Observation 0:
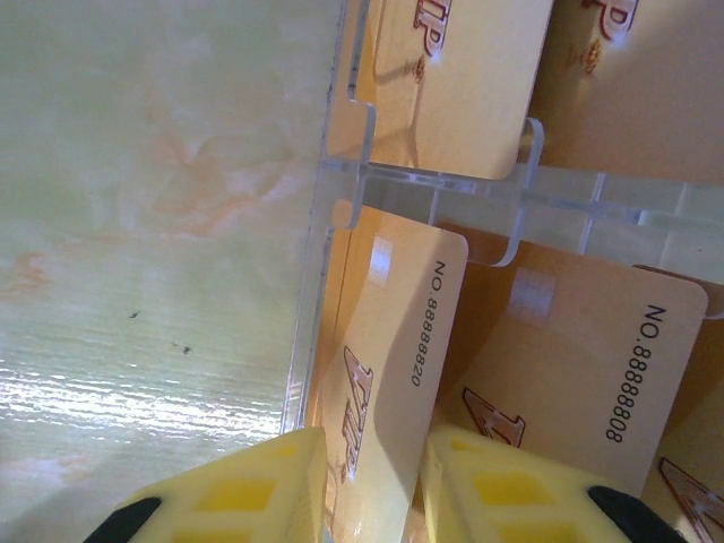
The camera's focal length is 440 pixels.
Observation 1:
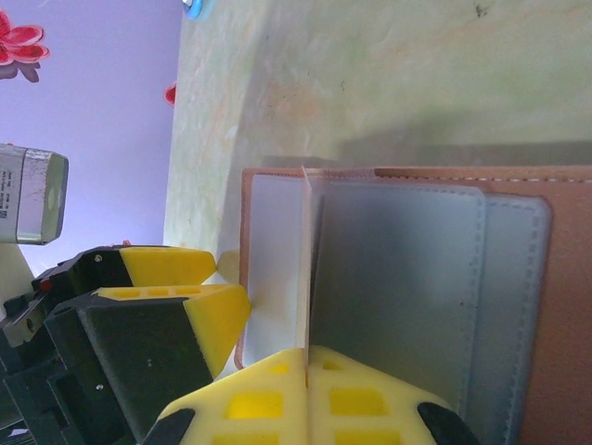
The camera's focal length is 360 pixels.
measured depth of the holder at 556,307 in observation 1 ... 5.7 cm
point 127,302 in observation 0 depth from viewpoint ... 11.9 cm
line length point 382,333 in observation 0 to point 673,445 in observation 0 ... 5.8 cm
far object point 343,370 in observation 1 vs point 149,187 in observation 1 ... point 149,187 in observation 1
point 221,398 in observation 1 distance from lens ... 6.8 cm
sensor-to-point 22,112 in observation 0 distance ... 10.4 cm
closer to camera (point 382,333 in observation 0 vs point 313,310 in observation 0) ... point 382,333 in observation 0
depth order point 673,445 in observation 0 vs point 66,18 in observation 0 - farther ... point 66,18 in observation 0
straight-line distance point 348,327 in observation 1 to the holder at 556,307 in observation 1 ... 6.1 cm
